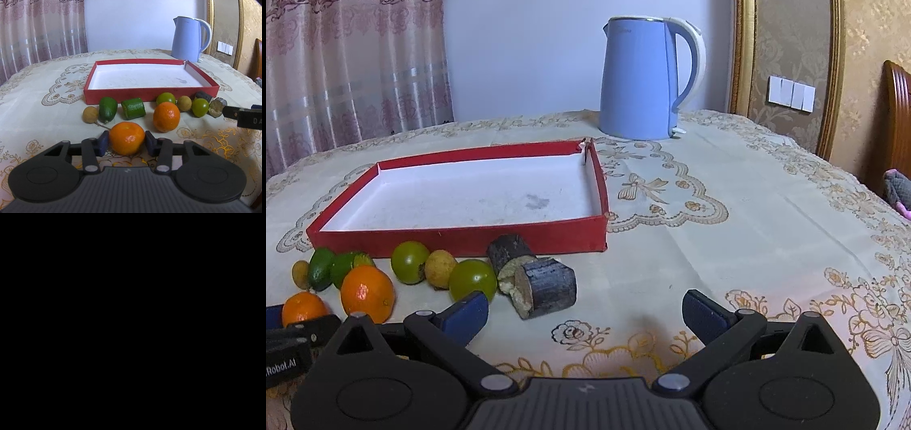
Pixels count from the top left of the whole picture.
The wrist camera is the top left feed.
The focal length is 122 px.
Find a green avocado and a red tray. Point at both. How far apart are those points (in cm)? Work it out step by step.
Green avocado: at (107, 108), depth ~ 18.8 cm
Red tray: at (147, 94), depth ~ 22.6 cm
Offset across the image ~ 7.2 cm
Depth offset = 22.6 - 18.8 = 3.8 cm
Straight-line distance = sqrt(offset across the image**2 + depth offset**2) = sqrt(7.2**2 + 3.8**2) = 8.1 cm
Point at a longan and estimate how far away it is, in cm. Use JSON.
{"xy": [90, 114], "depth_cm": 18.5}
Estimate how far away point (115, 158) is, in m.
0.137
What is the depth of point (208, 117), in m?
0.198
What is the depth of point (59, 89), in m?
0.287
